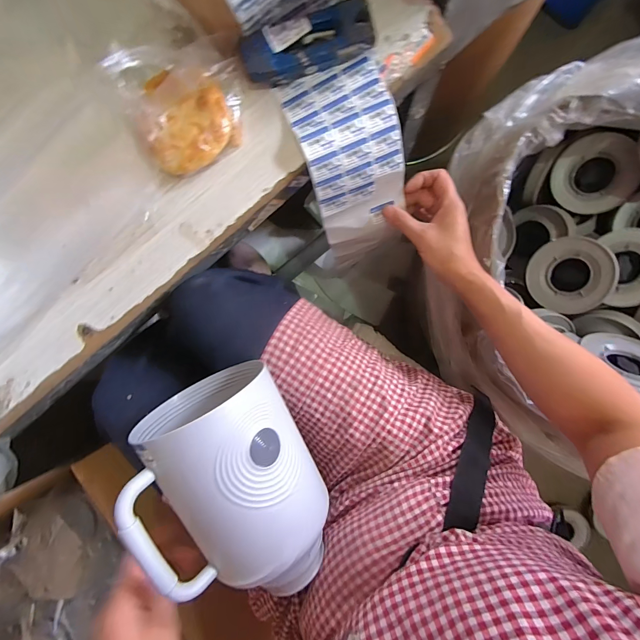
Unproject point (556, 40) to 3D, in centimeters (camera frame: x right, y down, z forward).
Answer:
(76.7, -90.6, 110.0)

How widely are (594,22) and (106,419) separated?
165.7cm

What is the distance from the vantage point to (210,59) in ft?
1.15

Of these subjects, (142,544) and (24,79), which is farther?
(24,79)

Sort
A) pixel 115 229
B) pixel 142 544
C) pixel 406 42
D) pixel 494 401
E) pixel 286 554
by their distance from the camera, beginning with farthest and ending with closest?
1. pixel 494 401
2. pixel 115 229
3. pixel 406 42
4. pixel 286 554
5. pixel 142 544

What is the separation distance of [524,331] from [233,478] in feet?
1.08

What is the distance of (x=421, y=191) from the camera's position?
1.400 ft

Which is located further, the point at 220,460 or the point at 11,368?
the point at 11,368

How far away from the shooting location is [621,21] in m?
1.03

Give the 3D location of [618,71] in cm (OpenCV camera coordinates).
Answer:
(39.4, -32.8, 44.5)

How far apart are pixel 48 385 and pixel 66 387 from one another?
25 mm

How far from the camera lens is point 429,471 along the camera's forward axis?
1.277 ft

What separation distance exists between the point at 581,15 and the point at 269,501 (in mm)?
1281

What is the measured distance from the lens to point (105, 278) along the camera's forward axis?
391 millimetres

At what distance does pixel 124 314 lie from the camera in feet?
1.30

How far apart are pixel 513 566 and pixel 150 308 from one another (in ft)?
1.40

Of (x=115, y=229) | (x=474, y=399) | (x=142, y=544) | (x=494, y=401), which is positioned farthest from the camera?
(x=494, y=401)

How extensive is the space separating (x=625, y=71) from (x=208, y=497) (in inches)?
27.53

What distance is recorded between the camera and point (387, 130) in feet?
1.19

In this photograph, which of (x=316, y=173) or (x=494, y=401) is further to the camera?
(x=494, y=401)

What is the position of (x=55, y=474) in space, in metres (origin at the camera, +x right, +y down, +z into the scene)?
(-0.369, 0.215, 0.483)

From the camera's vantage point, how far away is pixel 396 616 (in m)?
0.26

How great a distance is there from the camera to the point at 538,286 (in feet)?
2.10
